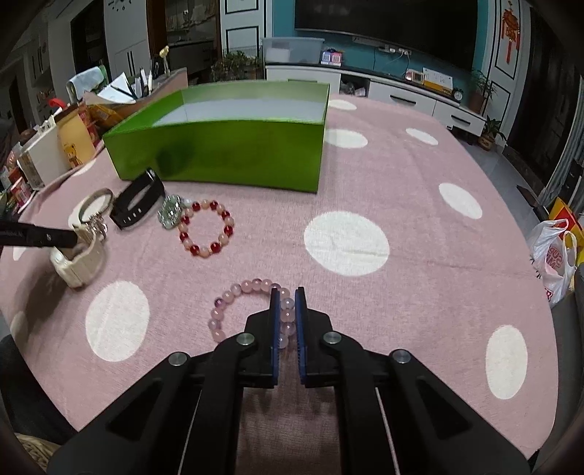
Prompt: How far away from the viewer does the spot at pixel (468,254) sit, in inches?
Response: 6.7 in

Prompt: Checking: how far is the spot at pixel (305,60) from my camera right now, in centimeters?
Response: 137.0 cm

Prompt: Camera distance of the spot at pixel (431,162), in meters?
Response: 0.283 m

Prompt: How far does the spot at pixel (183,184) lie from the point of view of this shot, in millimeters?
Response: 233 mm

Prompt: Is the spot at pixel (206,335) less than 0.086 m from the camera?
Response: no

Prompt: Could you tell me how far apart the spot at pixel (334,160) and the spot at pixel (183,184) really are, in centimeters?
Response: 18.2 cm

